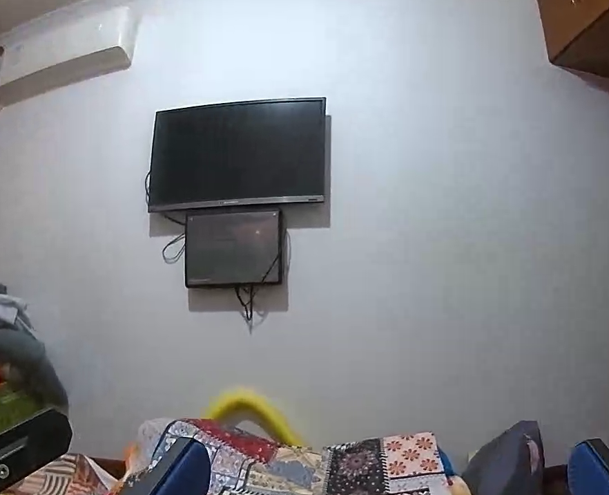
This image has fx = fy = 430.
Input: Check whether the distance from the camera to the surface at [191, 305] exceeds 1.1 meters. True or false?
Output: True
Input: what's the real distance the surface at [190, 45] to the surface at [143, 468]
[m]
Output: 1.76
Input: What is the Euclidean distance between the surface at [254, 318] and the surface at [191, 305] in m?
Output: 0.27
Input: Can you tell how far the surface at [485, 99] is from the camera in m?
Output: 1.70
